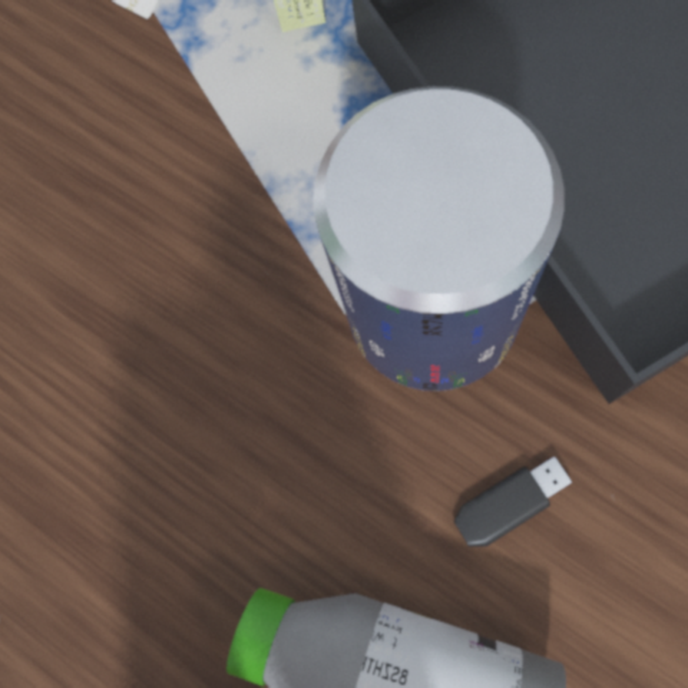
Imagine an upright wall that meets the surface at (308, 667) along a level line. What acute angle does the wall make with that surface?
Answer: 64°
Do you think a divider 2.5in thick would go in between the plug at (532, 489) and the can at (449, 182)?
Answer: nope
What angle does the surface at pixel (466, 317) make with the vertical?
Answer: 0°
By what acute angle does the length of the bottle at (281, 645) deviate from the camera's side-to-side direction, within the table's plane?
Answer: 19°
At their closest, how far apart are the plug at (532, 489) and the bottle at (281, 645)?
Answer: 1.2in
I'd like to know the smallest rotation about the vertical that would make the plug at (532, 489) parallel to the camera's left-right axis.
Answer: 30°
